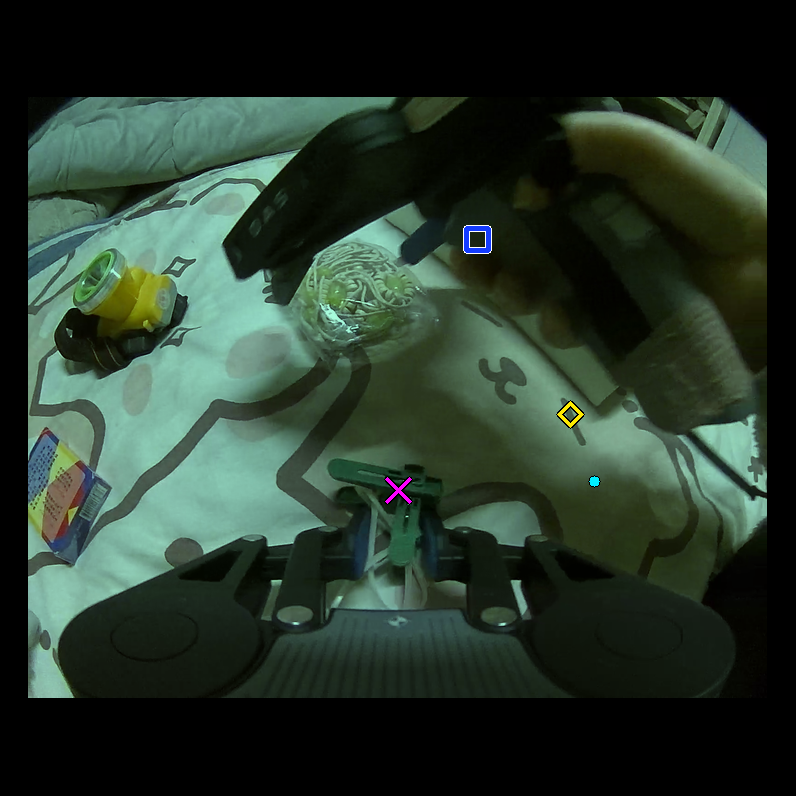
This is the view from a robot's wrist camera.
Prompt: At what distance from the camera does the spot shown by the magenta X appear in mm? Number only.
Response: 137

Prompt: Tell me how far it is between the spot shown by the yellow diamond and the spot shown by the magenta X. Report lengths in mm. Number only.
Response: 135

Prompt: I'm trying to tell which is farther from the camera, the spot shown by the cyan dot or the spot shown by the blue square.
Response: spot shown by the cyan dot

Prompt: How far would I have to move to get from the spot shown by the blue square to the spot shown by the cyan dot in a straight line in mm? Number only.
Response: 152

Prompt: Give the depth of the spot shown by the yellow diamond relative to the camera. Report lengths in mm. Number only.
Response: 203

